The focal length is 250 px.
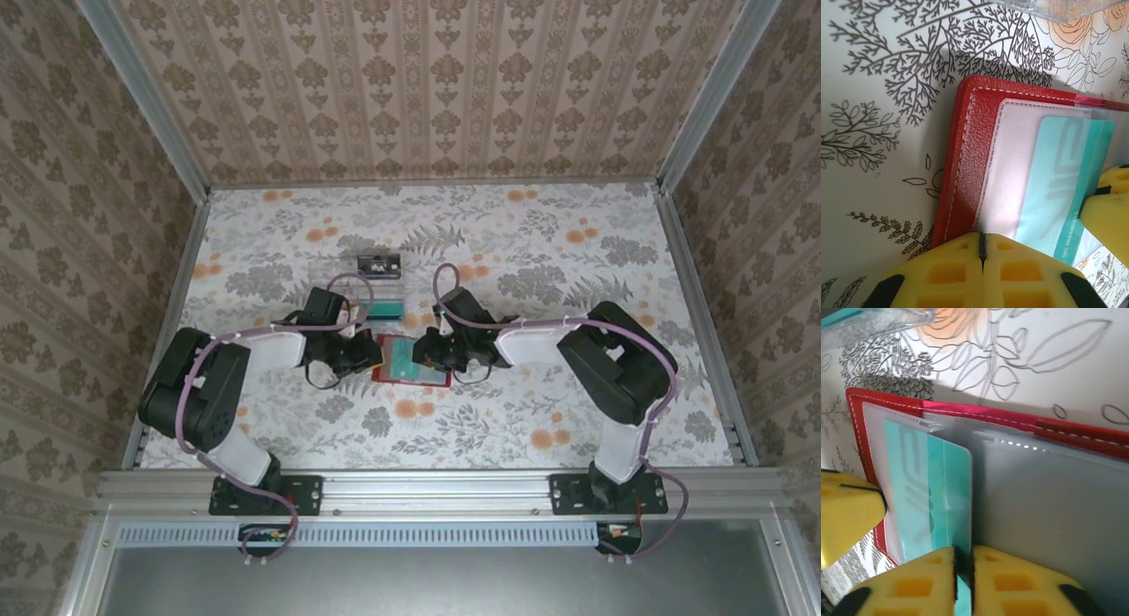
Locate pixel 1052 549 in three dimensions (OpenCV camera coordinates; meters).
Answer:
(0.021, 0.023, 0.068)

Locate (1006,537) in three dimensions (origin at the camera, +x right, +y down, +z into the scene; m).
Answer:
(0.010, 0.023, 0.077)

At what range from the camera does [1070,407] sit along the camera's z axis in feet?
0.215

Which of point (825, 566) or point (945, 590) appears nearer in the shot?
point (945, 590)

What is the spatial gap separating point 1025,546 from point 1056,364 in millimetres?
51

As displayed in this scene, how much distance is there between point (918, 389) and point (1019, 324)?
49mm

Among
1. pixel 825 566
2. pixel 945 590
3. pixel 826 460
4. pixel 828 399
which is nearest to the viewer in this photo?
pixel 945 590

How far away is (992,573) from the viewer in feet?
0.228

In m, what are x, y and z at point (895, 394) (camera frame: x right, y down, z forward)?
(-0.036, -0.031, 0.113)

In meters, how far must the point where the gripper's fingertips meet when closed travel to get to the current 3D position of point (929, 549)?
0.020

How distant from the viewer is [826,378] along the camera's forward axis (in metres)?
0.158

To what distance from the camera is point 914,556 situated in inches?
4.74

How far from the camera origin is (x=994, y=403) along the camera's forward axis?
3.15 inches

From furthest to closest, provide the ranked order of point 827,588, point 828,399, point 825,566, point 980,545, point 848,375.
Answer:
point 827,588 > point 828,399 > point 848,375 > point 825,566 > point 980,545

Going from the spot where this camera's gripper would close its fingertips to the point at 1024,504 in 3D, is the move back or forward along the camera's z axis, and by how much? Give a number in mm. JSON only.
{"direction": "back", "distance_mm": 23}

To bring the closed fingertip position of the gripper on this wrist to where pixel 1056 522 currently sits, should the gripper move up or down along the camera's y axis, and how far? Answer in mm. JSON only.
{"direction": "up", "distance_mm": 20}

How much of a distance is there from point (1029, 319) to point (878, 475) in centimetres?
10.0

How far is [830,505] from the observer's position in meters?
0.110

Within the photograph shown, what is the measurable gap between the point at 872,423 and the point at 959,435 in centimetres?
5.4

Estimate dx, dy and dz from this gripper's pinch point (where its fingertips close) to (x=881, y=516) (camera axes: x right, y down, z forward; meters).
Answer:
(-0.046, -0.006, 0.039)

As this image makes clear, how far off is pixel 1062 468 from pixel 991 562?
3.5 centimetres

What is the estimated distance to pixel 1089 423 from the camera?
64 millimetres

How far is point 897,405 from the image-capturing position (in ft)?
0.328

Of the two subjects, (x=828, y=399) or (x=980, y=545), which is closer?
(x=980, y=545)

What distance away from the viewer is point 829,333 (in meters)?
0.139

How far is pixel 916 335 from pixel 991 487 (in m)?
0.065

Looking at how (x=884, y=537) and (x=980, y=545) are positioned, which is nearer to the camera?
(x=980, y=545)
